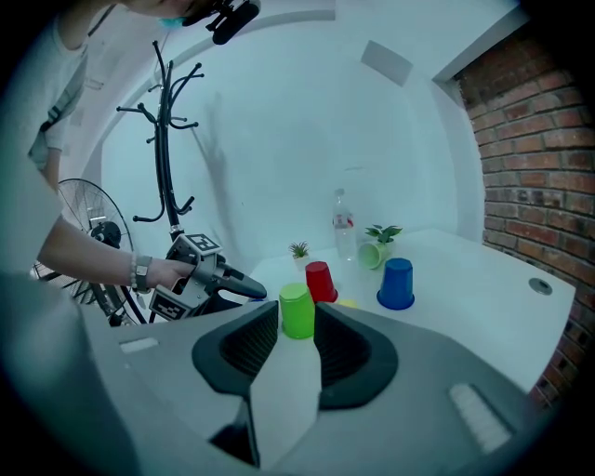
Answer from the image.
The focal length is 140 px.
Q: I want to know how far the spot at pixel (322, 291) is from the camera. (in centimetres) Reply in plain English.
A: In camera coordinates, the spot at pixel (322, 291) has a depth of 26.1 cm.
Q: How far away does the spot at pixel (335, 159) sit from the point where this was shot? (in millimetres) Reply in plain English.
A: The spot at pixel (335, 159) appears at a camera distance of 501 mm.
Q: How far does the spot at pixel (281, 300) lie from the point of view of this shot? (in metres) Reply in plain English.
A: The distance between the lens and the spot at pixel (281, 300) is 0.203 m.
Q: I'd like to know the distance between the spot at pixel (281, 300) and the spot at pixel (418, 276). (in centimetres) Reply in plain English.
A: Taking depth into account, the spot at pixel (281, 300) and the spot at pixel (418, 276) are 30.9 cm apart.
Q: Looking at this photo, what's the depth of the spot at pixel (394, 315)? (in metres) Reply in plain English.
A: The distance between the lens and the spot at pixel (394, 315) is 0.186 m.
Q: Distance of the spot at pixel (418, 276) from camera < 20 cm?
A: nope
